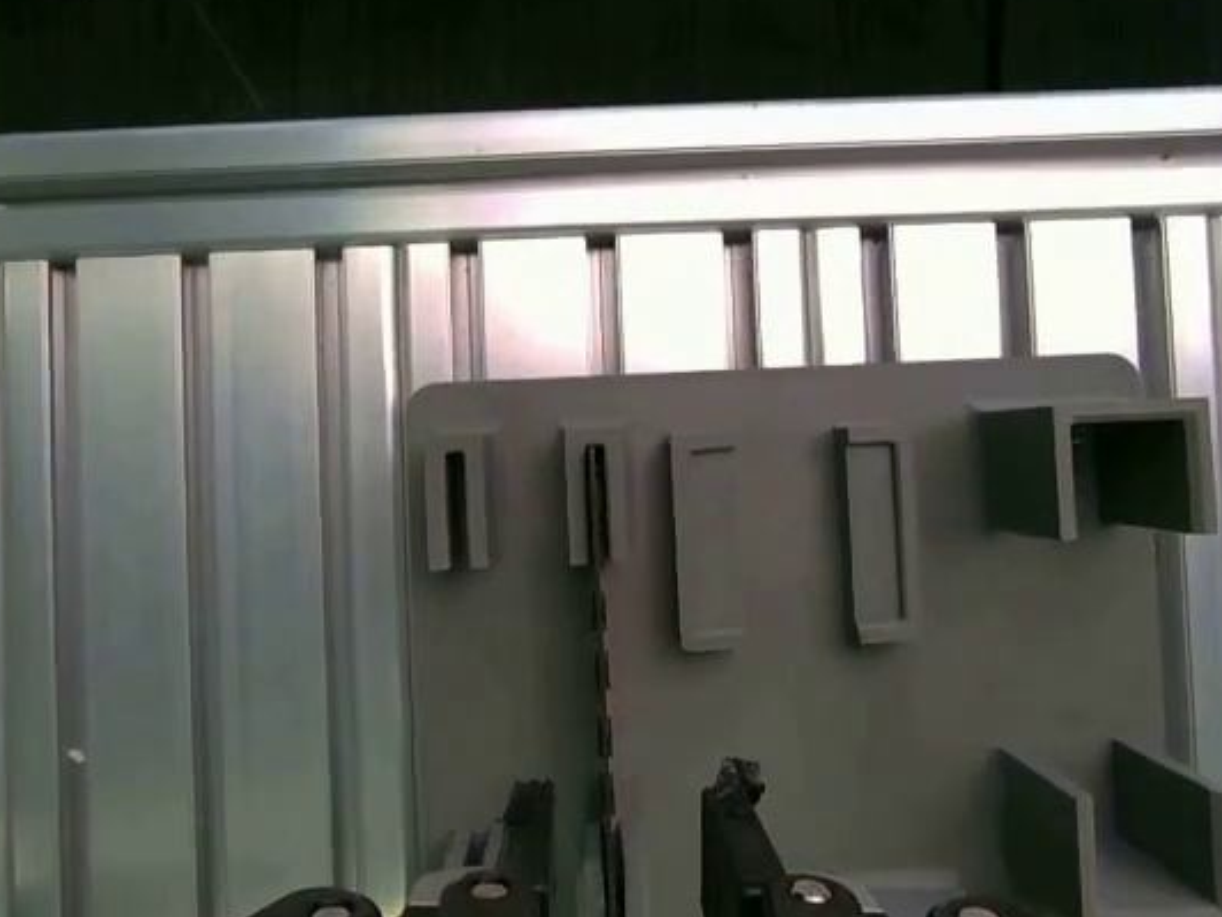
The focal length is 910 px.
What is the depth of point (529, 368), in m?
0.261
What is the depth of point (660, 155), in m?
0.263
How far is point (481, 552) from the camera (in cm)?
23.2
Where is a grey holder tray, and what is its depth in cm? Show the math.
Pixel: (883, 584)
Edge pixels: (414, 678), (1160, 644)
Size in pixels = √((1160 - 414)² + (678 - 644)²) = 747 px
True size ≈ 20.9 cm
Depth = focal length × true size / size in pixels = 910 × 20.9 / 747 = 25.5 cm
